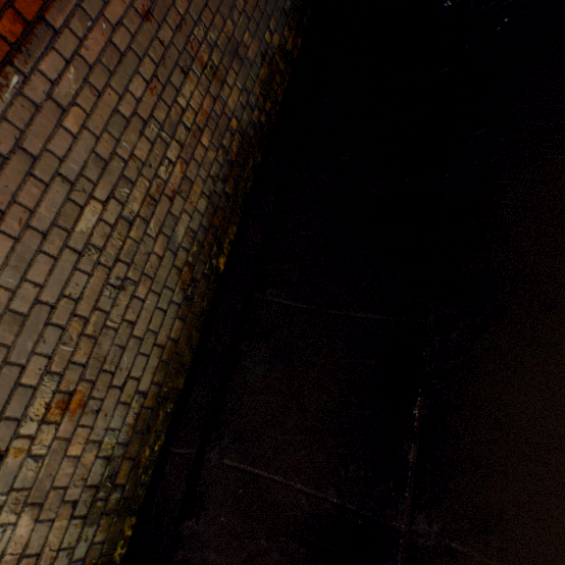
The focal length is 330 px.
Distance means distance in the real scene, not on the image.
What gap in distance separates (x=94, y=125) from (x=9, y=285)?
96 cm

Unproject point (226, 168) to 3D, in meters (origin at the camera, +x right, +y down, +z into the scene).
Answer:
(-0.46, -0.91, 2.70)

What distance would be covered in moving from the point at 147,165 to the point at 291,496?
235cm

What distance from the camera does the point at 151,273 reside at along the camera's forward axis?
211 centimetres

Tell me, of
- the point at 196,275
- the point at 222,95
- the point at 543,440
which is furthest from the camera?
the point at 222,95

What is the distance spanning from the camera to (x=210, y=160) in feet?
8.35

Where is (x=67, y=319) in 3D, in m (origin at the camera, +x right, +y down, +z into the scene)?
(-1.14, 0.20, 1.69)

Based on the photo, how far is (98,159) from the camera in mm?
1829

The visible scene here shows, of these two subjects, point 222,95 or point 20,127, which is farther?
point 222,95

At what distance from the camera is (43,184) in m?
1.60

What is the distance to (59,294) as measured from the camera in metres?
1.66

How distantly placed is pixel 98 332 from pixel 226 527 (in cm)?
153

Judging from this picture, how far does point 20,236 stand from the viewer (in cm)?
152

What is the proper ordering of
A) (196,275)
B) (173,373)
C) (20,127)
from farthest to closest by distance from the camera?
1. (196,275)
2. (173,373)
3. (20,127)

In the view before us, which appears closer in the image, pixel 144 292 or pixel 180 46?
pixel 144 292

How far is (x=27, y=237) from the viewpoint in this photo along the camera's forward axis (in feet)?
5.05

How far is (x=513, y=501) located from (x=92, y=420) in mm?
2357

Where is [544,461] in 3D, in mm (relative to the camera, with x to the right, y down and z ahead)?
(1398, 967, 1749)

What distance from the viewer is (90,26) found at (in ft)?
5.89

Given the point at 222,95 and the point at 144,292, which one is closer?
the point at 144,292

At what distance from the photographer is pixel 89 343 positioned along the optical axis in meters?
1.78

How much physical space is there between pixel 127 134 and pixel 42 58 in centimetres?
48

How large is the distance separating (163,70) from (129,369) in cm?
195
